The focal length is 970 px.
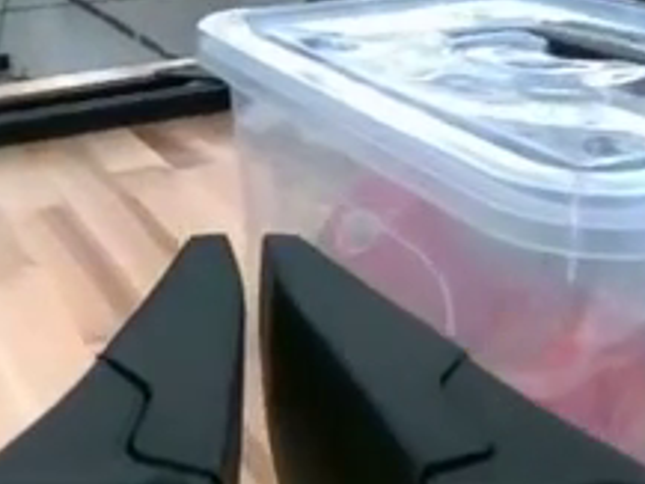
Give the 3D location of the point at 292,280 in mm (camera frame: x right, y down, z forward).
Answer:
(-3, 4, 92)

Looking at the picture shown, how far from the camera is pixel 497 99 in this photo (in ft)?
1.099

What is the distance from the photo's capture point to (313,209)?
1.334 feet

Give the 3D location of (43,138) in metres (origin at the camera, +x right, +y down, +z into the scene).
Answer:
(-0.230, -0.084, 0.760)

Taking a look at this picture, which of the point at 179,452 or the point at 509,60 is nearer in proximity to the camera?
the point at 179,452

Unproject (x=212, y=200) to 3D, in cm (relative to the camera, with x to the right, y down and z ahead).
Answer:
(-7.6, -2.8, 64.9)

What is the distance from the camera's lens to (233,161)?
2.350 ft

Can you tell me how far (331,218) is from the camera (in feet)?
1.294

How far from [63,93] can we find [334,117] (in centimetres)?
53.7

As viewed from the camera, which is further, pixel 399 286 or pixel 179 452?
pixel 399 286

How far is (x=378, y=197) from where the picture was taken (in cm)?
35.1

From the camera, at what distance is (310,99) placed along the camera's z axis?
349 millimetres

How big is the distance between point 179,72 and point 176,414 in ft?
2.695

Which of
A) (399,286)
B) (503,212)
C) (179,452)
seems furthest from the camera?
(399,286)

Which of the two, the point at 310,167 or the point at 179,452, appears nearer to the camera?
the point at 179,452

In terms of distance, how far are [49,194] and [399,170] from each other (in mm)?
411

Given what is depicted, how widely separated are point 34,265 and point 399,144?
0.319m

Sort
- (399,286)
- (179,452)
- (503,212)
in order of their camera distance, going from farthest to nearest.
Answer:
(399,286) → (503,212) → (179,452)

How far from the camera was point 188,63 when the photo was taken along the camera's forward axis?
0.931 metres

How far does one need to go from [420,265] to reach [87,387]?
27.5 cm

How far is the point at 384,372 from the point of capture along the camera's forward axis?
75mm

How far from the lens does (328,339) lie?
80 mm
